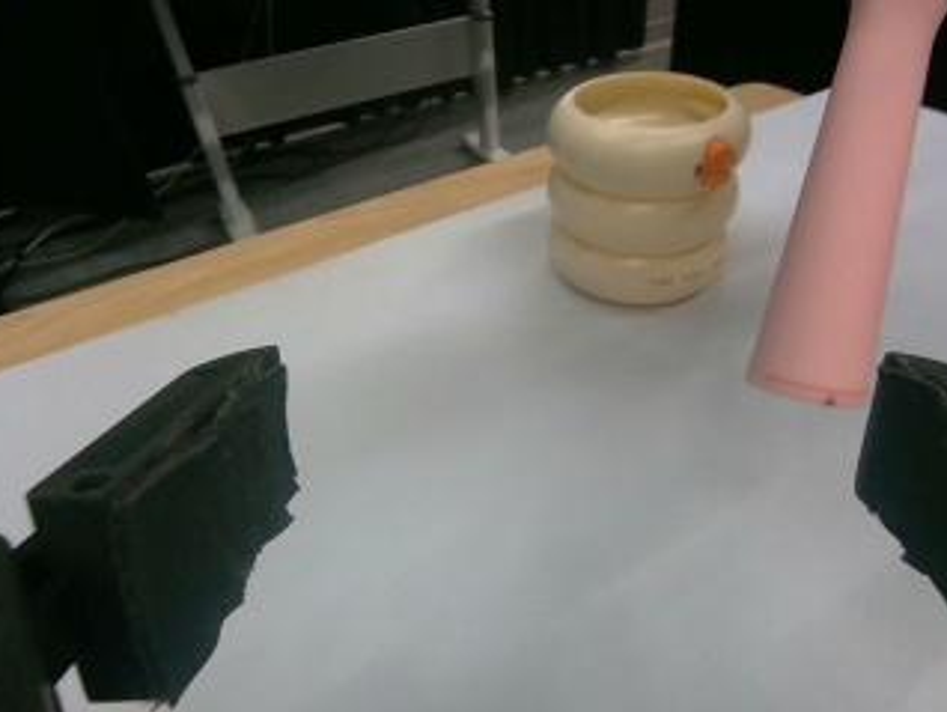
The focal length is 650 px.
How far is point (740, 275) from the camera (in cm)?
37.6
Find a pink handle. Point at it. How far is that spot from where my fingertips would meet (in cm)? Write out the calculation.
Where the fingertips would meet: at (570, 401), depth ≈ 11.4 cm
Pink handle: at (823, 311), depth ≈ 16.3 cm
Forward = object depth - fingertip depth = 16.3 - 11.4 = 4.9 cm
Right of the fingertips ≈ 6.8 cm
Down from the fingertips ≈ -1.9 cm
Total distance = √(forward² + right² + down²) = √(4.9² + 6.8² + (-1.9)²) = 8.6 cm
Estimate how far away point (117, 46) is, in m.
1.449
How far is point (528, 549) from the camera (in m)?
0.248
